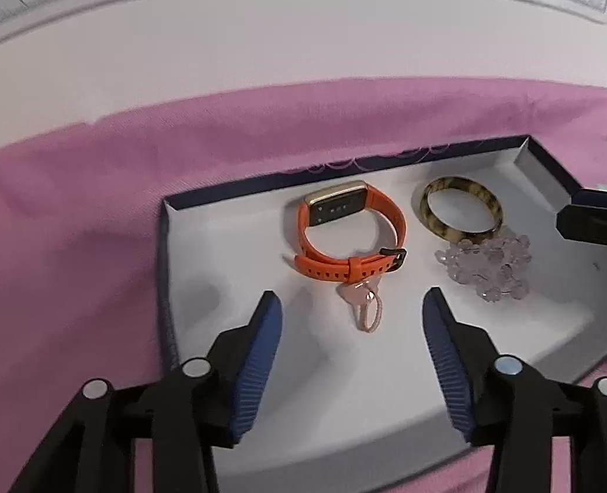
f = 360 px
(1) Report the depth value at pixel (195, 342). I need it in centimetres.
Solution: ~18.4cm
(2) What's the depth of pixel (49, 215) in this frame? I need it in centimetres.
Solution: ~24.9cm
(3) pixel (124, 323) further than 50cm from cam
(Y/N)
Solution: N
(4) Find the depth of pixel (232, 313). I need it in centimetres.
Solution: ~19.7cm
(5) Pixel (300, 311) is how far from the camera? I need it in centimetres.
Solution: ~19.8cm
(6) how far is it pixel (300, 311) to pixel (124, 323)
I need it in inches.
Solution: ~4.2in
